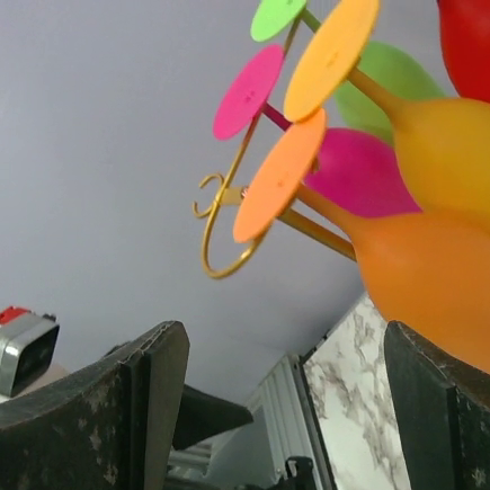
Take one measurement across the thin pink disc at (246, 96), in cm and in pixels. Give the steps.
Actual span: about 7.3 cm
Opposite edges: (220, 139), (278, 45)
Span in pixels = sqrt((278 - 220)^2 + (139 - 45)^2) = 110 px
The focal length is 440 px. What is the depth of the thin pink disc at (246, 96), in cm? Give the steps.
Depth = focal length * actual span / span in pixels = 440 * 7.3 / 110 = 29.2 cm
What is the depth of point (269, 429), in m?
0.75
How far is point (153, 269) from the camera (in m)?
0.63
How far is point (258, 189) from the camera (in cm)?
23.6
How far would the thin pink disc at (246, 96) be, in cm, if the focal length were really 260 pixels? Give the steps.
Depth = focal length * actual span / span in pixels = 260 * 7.3 / 110 = 17.3 cm
